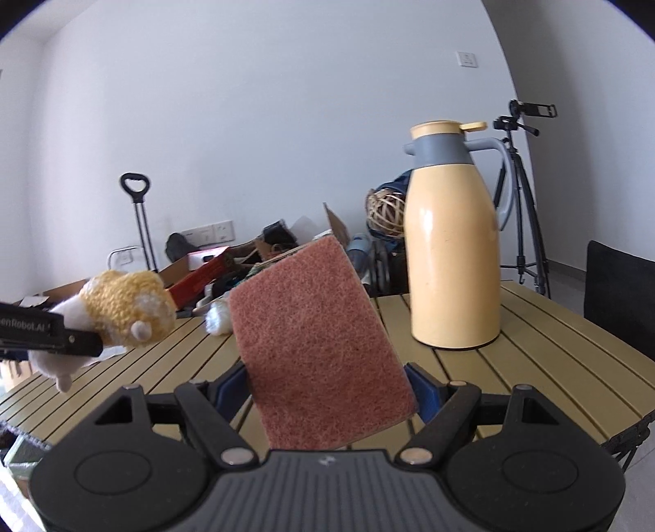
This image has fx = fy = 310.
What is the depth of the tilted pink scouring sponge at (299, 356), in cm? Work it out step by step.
Actual span ≈ 6.0 cm
Edge pixels: (248, 378), (381, 321)
Apparent span = sqrt((381 - 248)^2 + (378 - 321)^2) = 145 px
Depth = focal length * actual span / apparent span = 310 * 6.0 / 145 = 12.8 cm
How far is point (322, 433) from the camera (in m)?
0.109
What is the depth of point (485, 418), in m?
0.082
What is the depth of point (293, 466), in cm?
5.3
